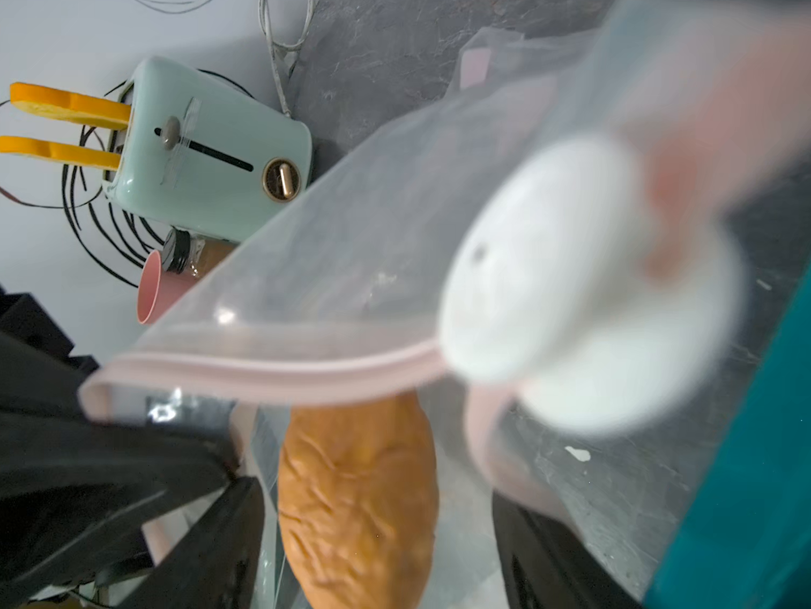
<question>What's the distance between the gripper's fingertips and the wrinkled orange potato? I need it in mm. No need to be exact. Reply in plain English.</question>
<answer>roughly 17 mm</answer>
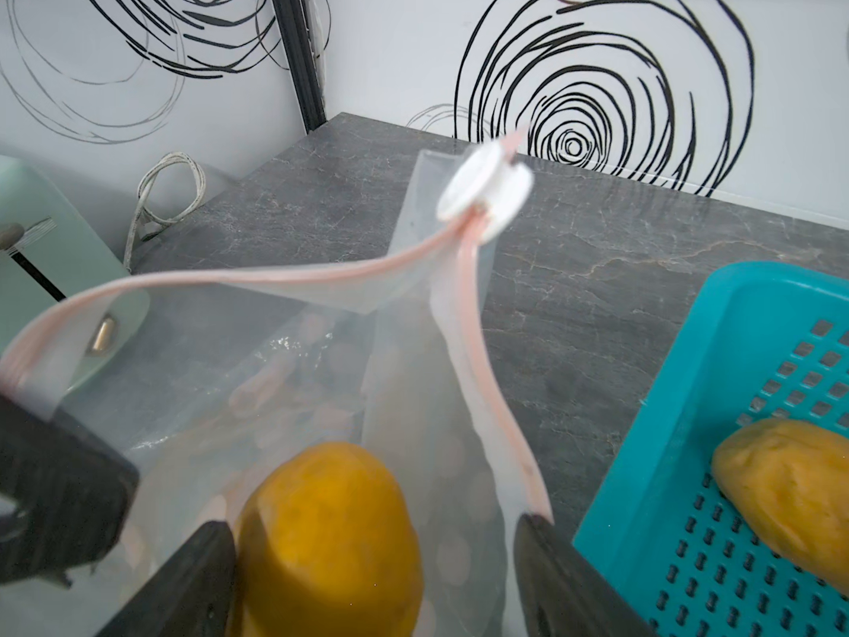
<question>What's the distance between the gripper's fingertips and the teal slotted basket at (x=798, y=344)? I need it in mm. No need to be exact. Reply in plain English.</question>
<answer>roughly 258 mm</answer>
